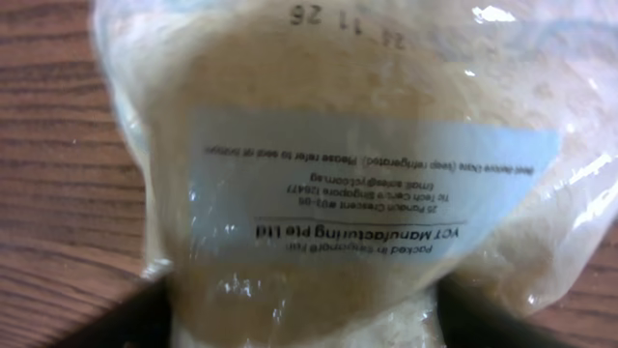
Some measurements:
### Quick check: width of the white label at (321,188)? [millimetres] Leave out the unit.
40

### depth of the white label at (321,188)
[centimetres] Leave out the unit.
8.7

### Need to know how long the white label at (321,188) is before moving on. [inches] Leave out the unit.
3.8

